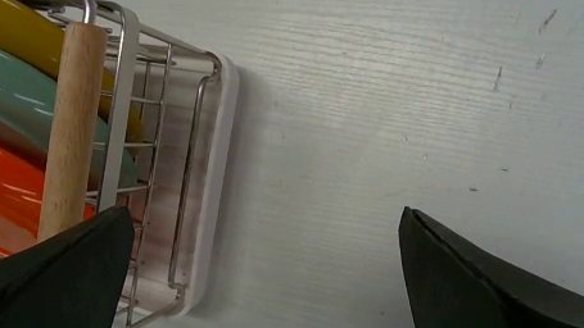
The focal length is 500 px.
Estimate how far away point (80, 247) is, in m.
0.111
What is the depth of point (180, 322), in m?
0.368
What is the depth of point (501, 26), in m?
0.303
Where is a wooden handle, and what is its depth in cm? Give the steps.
Position in the image: (85, 40)
Edges: (52, 130), (92, 136)
Size in the image = √((92 - 52)² + (136 - 130)²) = 40 px
True size ≈ 1.4 cm
Distance from the camera = focal length × true size / size in the image = 500 × 1.4 / 40 = 17.5 cm
